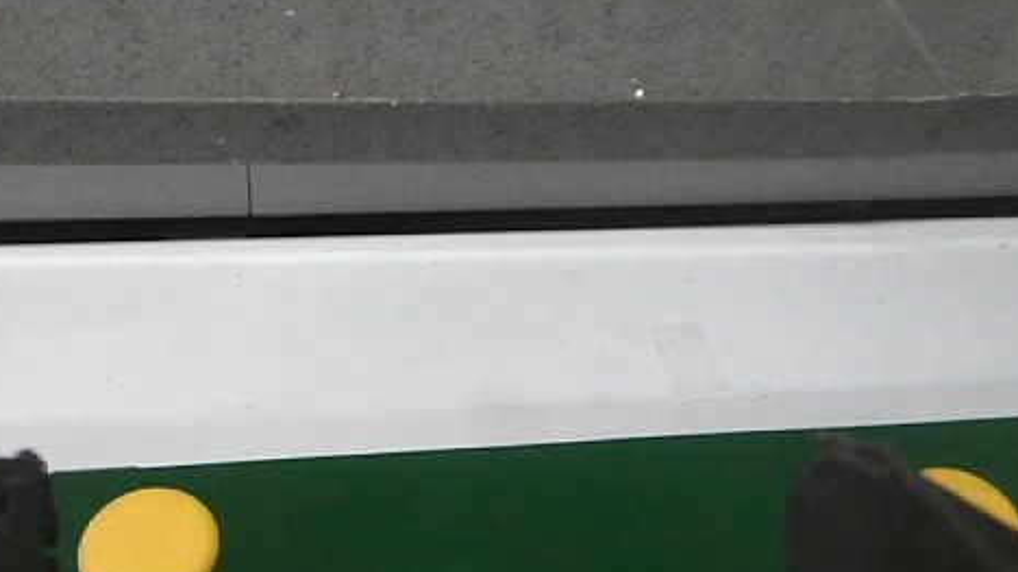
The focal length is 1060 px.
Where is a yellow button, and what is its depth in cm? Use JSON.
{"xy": [146, 555], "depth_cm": 30.1}
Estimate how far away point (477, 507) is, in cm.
40.0
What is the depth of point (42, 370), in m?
0.514
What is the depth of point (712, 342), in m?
0.562
